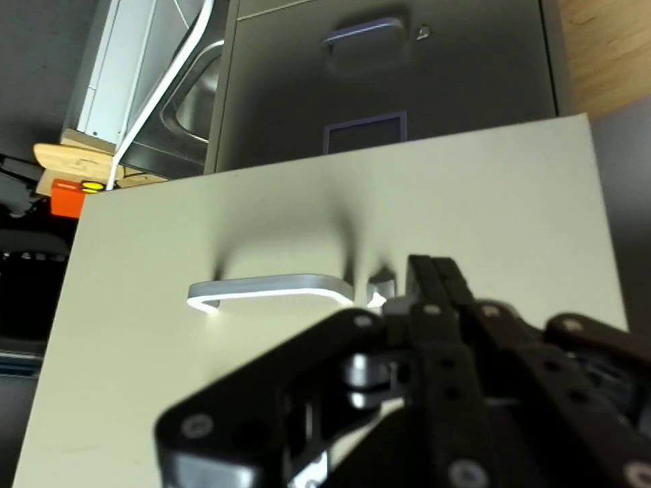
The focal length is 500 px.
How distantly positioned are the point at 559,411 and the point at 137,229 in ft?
1.162

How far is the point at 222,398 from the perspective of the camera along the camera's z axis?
92 mm

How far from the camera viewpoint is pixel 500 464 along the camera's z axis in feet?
0.243

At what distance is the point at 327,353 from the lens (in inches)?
4.17

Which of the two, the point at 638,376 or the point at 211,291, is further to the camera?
the point at 211,291

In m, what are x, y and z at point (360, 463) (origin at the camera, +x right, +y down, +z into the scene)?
(0.006, 0.036, 0.081)

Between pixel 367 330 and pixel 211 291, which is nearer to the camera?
pixel 367 330

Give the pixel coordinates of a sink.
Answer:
(194, 102)

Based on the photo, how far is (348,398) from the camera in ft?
0.405

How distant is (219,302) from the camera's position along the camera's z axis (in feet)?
1.078

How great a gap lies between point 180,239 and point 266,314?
3.85 inches

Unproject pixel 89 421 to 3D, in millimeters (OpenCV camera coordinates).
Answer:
(-156, 118, 332)

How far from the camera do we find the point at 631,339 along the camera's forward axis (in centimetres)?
11.4

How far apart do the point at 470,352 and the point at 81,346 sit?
33.4 cm

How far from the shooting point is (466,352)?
101 millimetres

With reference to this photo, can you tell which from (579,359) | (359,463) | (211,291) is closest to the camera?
(359,463)

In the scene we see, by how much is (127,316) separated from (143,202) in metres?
0.092

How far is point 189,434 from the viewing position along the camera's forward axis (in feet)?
0.274
